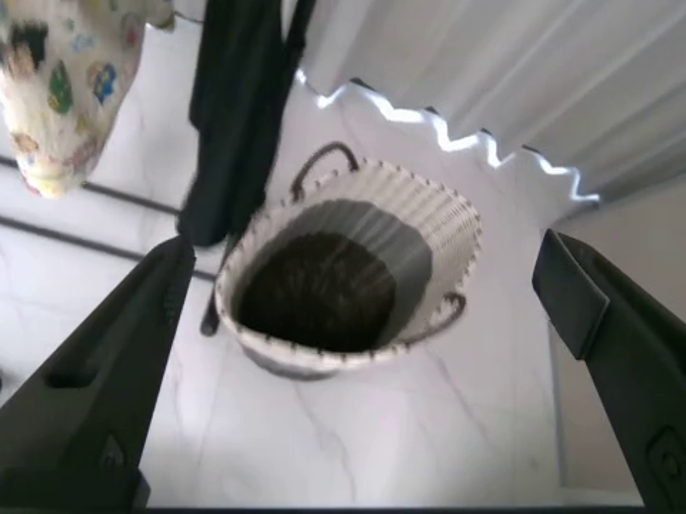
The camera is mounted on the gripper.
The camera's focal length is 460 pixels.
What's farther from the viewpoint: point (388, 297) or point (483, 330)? Point (483, 330), it's more distant.
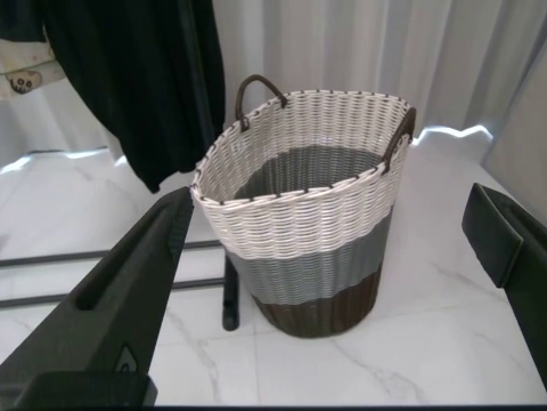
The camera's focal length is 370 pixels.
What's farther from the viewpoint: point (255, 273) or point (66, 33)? Point (255, 273), it's more distant.
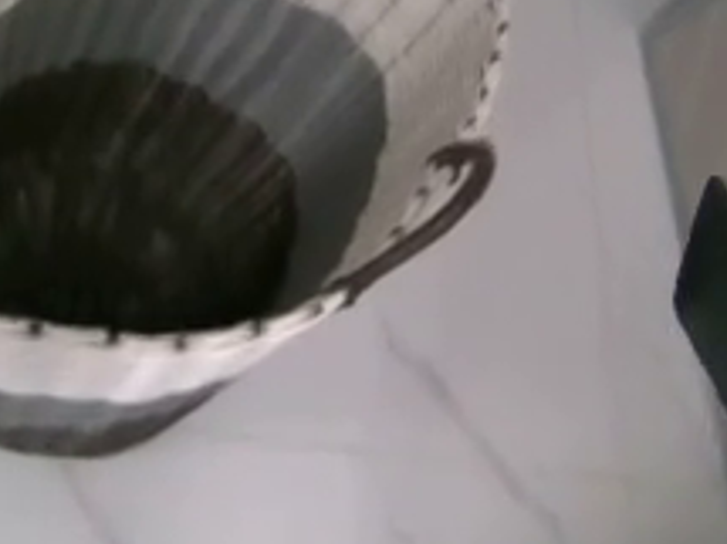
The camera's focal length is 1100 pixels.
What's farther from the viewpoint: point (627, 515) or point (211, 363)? Point (627, 515), it's more distant.
